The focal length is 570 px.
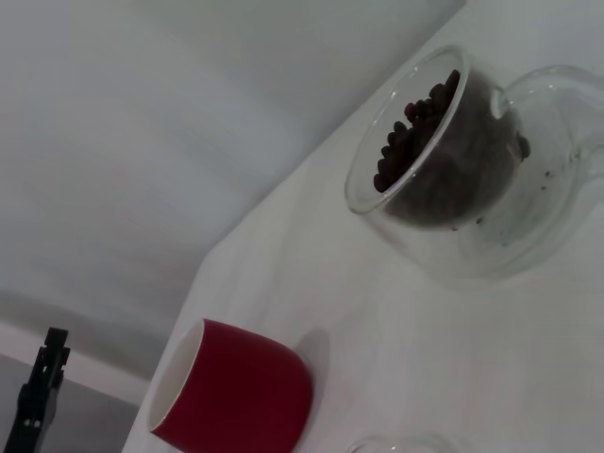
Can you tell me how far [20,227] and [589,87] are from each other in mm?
1016

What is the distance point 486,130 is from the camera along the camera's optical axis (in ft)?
0.78

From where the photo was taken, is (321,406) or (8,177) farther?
(8,177)

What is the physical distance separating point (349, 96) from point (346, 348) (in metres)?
0.33

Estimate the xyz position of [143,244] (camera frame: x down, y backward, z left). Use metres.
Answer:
(0.029, -0.995, 0.285)

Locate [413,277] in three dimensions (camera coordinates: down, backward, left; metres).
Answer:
(0.030, -0.338, -0.062)

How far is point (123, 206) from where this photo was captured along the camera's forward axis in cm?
90.7

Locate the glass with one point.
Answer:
[477, 247]

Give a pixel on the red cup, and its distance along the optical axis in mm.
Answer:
(247, 396), 353 mm

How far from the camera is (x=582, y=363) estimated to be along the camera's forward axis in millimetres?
207

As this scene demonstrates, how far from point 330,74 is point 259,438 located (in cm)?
37.7

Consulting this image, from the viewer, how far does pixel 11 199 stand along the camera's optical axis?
3.188 feet

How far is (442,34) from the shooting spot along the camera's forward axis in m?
0.49

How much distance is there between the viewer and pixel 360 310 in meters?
0.38

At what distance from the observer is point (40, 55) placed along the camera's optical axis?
0.67 meters

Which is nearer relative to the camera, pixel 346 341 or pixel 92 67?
pixel 346 341

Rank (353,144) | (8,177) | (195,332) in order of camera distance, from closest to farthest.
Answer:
1. (195,332)
2. (353,144)
3. (8,177)

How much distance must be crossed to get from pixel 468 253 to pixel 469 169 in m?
0.07

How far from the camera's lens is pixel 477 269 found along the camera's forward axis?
285 millimetres
